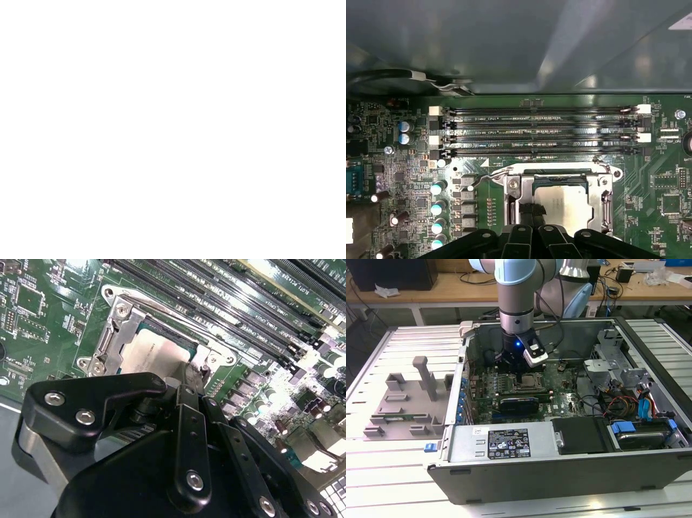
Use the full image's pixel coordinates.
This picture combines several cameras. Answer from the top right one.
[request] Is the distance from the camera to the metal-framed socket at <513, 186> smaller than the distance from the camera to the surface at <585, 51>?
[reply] no
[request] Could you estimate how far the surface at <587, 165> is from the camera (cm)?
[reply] 16.8 centimetres
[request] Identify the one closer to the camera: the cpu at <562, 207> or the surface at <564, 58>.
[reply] the surface at <564, 58>
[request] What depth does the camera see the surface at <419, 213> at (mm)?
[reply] 167 millimetres
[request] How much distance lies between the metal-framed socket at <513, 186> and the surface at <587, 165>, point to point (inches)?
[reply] 2.4 inches
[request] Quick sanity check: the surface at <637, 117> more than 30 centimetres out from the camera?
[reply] no
